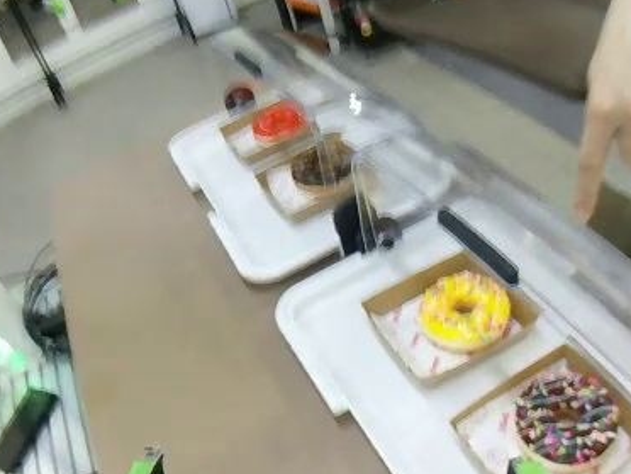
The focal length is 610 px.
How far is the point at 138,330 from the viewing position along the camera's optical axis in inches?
30.01

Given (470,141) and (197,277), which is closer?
(197,277)

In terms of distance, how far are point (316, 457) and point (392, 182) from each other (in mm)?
270

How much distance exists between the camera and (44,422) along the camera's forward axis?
0.874 meters

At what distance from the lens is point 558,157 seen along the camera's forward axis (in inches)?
89.35

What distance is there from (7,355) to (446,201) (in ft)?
2.714

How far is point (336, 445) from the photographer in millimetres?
570

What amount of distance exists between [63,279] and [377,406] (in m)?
0.551

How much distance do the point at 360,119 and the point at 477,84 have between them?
7.681ft

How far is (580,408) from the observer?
489 mm

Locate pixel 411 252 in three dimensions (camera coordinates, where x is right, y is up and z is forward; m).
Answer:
(0.114, -0.017, 0.730)

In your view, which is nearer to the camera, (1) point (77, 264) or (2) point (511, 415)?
(2) point (511, 415)

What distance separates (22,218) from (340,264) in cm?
260.6

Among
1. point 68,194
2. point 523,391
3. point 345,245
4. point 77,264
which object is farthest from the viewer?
point 68,194

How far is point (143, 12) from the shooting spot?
413.4 centimetres

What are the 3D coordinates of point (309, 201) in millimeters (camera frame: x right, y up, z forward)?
(-8, 50, 853)

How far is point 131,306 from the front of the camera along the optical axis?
2.625 ft

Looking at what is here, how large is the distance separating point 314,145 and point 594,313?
607 millimetres

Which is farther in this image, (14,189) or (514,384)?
(14,189)

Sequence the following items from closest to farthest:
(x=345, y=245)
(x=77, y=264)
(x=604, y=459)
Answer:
(x=604, y=459) < (x=345, y=245) < (x=77, y=264)

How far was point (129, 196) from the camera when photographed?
3.341 feet

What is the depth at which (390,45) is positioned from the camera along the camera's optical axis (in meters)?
3.346

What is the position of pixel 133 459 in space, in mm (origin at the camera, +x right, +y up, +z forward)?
(-196, -235, 610)
